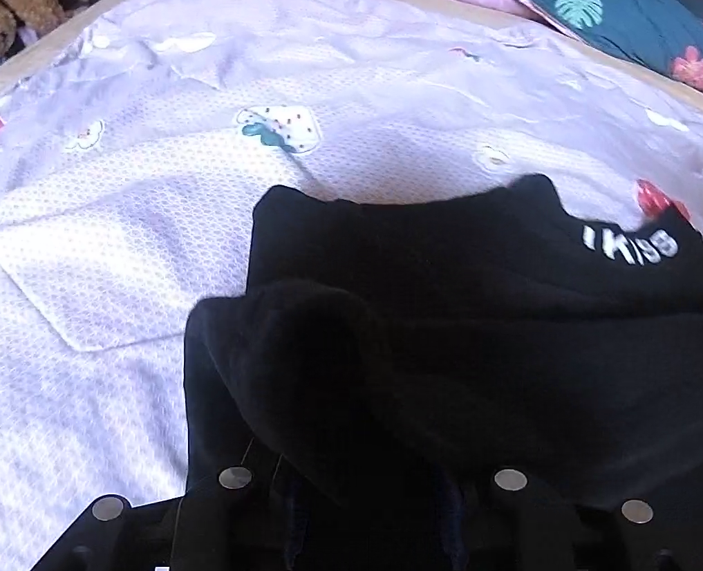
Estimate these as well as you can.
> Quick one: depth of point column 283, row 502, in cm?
7.8 cm
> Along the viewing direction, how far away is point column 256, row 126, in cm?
24.0 cm
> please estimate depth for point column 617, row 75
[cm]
46.0 cm
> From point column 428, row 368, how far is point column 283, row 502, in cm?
8.5 cm
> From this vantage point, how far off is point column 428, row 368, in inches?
5.9 in
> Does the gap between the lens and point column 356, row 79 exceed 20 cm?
yep
